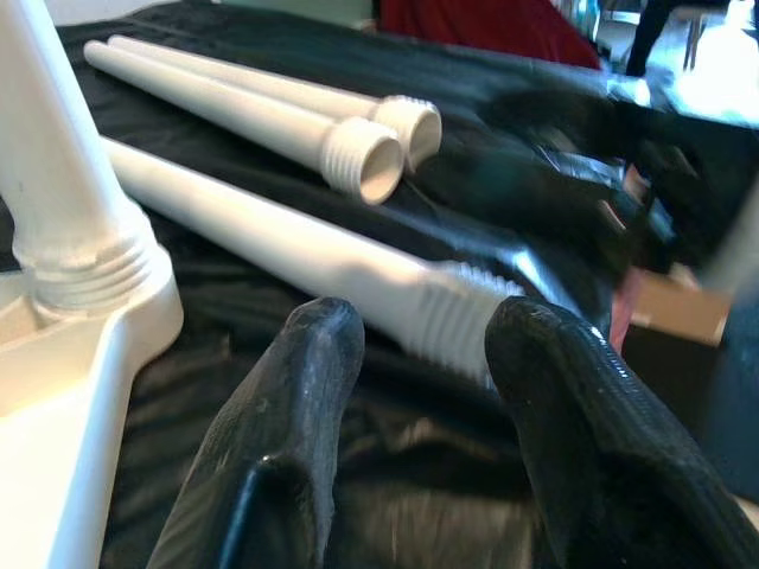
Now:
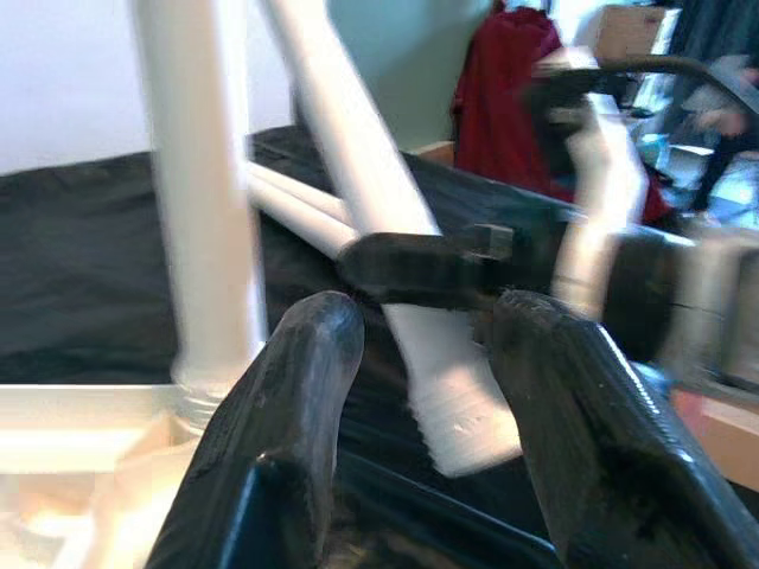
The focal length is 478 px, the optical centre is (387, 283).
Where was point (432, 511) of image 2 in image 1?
[366, 369]
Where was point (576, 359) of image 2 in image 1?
on the gripper
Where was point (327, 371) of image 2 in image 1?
on the gripper
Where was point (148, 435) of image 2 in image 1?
[0, 336]
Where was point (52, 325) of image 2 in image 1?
out of view
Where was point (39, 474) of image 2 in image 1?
out of view
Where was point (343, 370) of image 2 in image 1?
on the gripper
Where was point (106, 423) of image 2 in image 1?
out of view
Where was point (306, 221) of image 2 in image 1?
[194, 87]
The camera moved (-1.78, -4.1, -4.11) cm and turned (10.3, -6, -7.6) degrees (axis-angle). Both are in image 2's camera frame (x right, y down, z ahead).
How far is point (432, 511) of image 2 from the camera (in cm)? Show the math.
Match in image 1: (366, 369)
Lens distortion: small
Corrected for the turn = (366, 369) rotated by (-10.3, 6, 7.6) degrees = (399, 461)
Disparity in y = 461 - 511 = -50 px
Pixels from centre = 461 - 283 = 178 px
Depth = (focal length * move down - pixels from centre * move ahead) / disparity = (478 * (-4.1) - 178 * (-4.11)) / (-50) = (-1959.8 - (-731.58)) / (-50) = -1228.22 / (-50) = 24.6 cm
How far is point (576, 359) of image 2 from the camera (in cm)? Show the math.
Match in image 1: it moves with the camera, so can't triangulate
Estimated depth: about 6.8 cm
